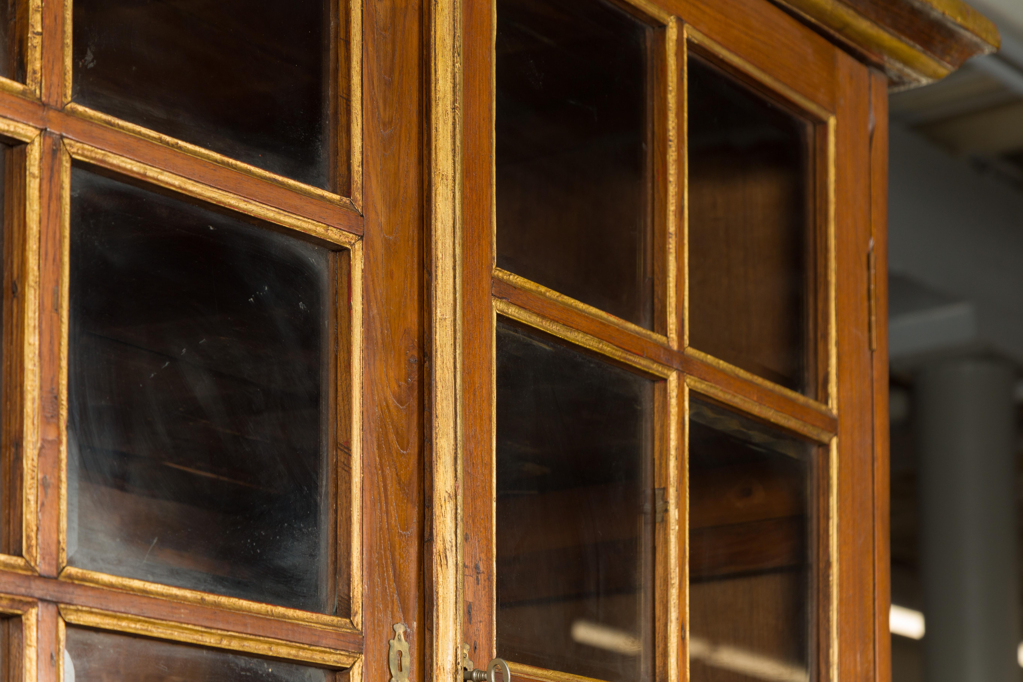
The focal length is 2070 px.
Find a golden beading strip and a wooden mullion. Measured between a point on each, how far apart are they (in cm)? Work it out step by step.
Golden beading strip: at (207, 637), depth ≈ 109.1 cm
Wooden mullion: at (670, 358), depth ≈ 142.1 cm
Offset in the image plane ≈ 30.6 cm
Depth offset = 142.1 - 109.1 = 33.0 cm
Straight-line distance = sqrt(offset in the image plane^2 + depth offset^2) = sqrt(30.6^2 + 33.0^2) = 45.0 cm
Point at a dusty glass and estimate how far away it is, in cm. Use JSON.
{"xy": [196, 398], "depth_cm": 113.3}
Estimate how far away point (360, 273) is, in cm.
122.0
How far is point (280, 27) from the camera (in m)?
1.221
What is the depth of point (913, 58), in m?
1.704
